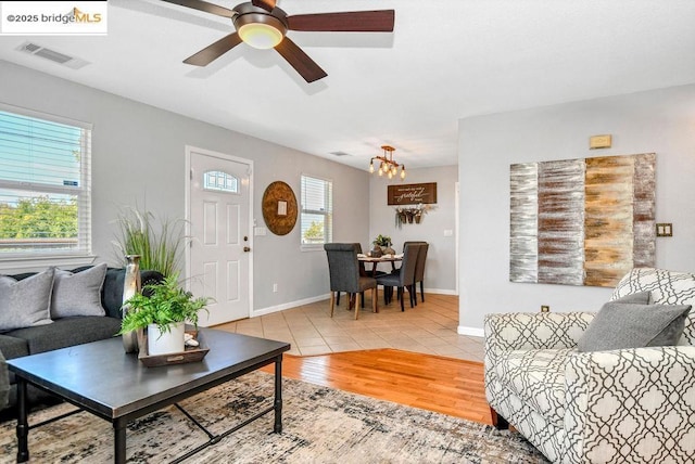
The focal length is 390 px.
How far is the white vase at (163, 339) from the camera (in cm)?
175.0
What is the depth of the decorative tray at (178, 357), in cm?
175.3
